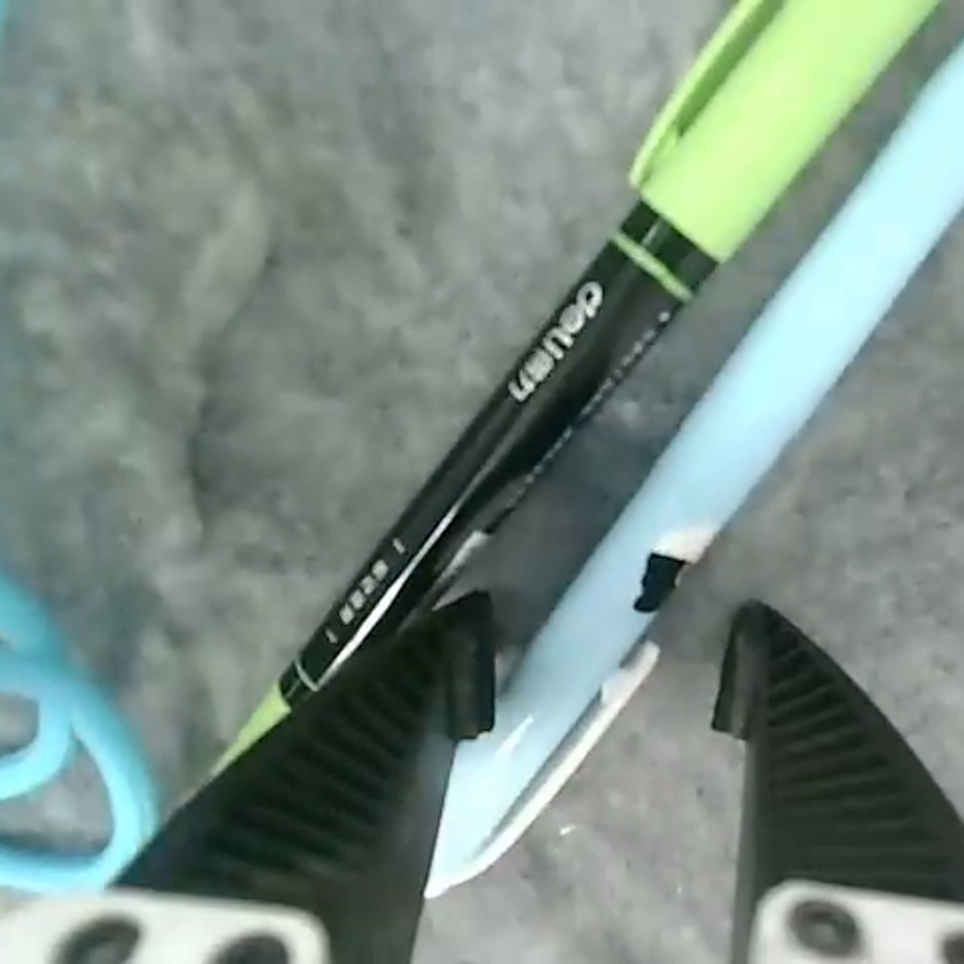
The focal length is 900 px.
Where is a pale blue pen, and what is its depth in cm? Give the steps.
Pixel: (583, 667)
Opposite edges: (699, 405), (776, 459)
Apparent size = √((776 − 699)² + (459 − 405)²) = 94 px
Actual size ≈ 1.1 cm
Distance = focal length × actual size ÷ apparent size = 900 × 1.1 ÷ 94 = 10.5 cm
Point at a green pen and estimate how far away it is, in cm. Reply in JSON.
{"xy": [780, 75], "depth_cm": 9.6}
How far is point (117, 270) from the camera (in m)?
0.108
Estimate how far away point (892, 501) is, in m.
0.116
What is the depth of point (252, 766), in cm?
9.3
